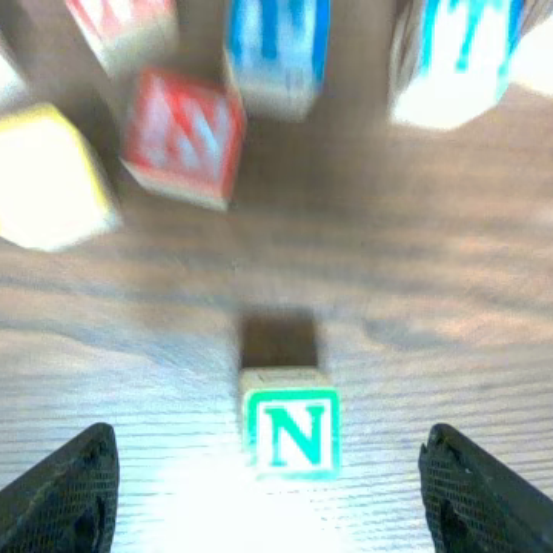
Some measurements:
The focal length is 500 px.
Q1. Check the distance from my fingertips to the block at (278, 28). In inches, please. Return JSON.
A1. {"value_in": 4.9}

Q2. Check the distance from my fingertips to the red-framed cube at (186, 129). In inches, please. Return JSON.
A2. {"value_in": 3.9}

